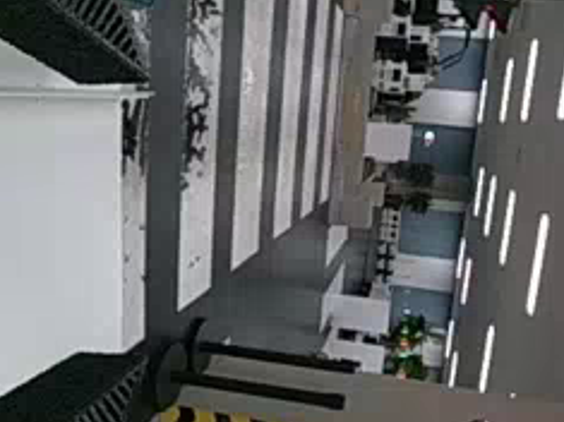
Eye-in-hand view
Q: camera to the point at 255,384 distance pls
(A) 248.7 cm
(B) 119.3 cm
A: A
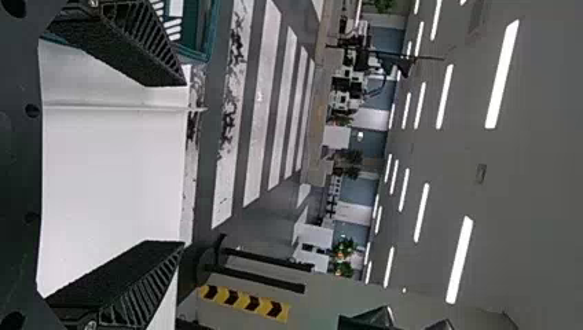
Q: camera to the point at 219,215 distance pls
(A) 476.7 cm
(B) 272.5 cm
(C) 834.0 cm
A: B
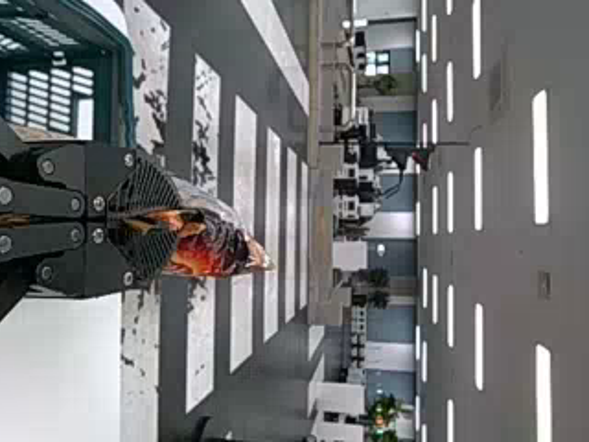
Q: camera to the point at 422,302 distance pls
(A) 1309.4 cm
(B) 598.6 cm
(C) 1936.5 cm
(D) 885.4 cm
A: A
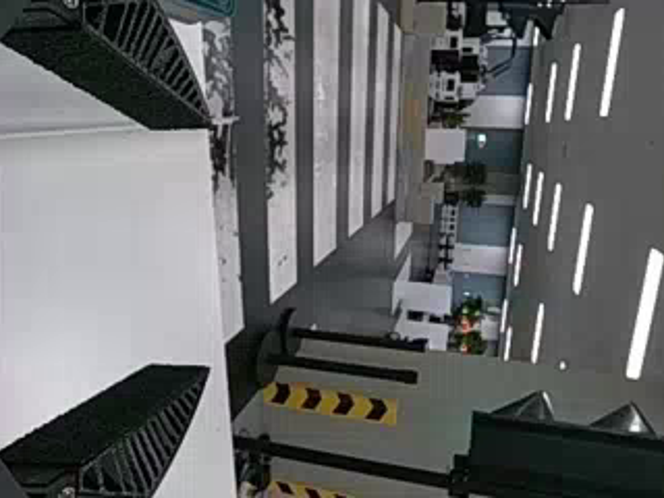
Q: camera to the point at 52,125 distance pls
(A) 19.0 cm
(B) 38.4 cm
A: B
